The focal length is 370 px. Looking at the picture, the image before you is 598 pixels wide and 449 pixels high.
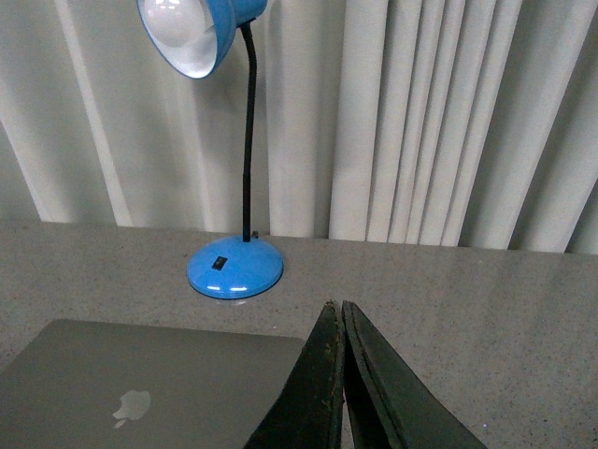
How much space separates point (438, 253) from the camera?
0.60 metres

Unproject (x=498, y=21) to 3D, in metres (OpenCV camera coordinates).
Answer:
(0.235, -0.246, 0.435)

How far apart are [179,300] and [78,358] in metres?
0.13

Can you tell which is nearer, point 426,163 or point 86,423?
point 86,423

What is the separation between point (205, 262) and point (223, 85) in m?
0.25

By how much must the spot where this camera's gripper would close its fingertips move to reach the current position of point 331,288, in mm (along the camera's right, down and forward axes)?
(36, 60, 418)

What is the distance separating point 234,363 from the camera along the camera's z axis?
397 mm

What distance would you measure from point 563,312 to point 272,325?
0.38 metres

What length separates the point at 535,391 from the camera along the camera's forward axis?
0.38 m

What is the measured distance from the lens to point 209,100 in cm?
53.2

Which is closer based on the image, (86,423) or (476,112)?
(86,423)

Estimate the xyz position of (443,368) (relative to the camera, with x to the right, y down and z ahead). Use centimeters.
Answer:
(15.7, 15.2, 40.5)

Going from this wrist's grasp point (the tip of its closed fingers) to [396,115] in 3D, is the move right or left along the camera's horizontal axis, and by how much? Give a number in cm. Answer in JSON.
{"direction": "right", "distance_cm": 12.5}

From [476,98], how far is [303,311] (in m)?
0.36

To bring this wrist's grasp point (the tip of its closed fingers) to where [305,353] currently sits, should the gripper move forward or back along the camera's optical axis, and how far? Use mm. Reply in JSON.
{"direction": "back", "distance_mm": 24}

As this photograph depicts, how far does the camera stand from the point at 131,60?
1.755 feet

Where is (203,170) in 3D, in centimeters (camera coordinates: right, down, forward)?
(-15.1, -9.1, 58.3)

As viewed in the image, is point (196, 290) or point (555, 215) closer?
point (196, 290)

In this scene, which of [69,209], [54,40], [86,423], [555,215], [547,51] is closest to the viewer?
[86,423]

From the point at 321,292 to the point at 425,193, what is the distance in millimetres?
225

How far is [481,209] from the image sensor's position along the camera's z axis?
61.4 cm

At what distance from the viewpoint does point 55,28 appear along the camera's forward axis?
0.53 m

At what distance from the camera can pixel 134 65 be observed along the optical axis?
540 millimetres

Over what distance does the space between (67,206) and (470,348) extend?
68.6cm

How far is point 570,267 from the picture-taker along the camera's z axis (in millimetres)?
574

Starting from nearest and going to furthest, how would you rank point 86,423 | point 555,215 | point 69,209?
point 86,423 → point 555,215 → point 69,209

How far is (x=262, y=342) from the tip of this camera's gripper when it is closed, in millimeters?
343
